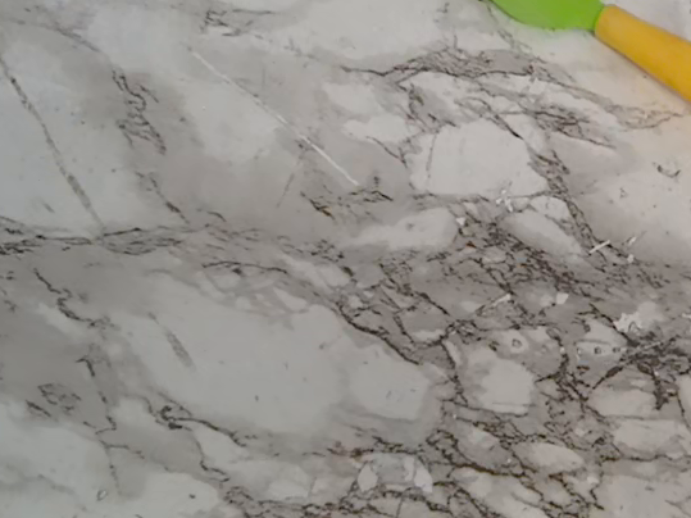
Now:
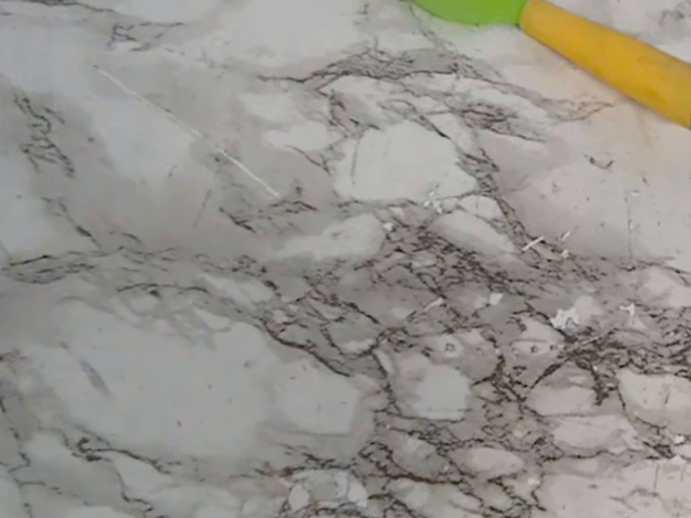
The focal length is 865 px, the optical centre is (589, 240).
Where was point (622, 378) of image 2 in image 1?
[682, 385]
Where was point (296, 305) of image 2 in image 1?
[371, 292]
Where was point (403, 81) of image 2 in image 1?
[479, 80]
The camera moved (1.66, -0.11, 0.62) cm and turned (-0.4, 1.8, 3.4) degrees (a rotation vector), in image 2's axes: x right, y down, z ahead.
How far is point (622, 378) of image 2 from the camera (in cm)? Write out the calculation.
In image 1: (682, 385)
Lens distortion: small, but non-square pixels can throw off triangulation
Estimated depth ≈ 35.2 cm
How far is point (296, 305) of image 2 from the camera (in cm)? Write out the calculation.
In image 1: (371, 292)
Lens distortion: small
Corrected for the turn = (371, 292) rotated by (0.4, -1.8, -3.4) degrees = (345, 300)
Disparity in x = 345 − 296 = 49 px
Pixels from centre = 345 − 589 = -244 px
Depth = (focal length × move right − pixels from centre × move ahead) / disparity = (865 × 1.66 − (-244) × 0.62) / 49 = (1435.9 − (-151.28)) / 49 = 1587.18 / 49 = 32.4 cm
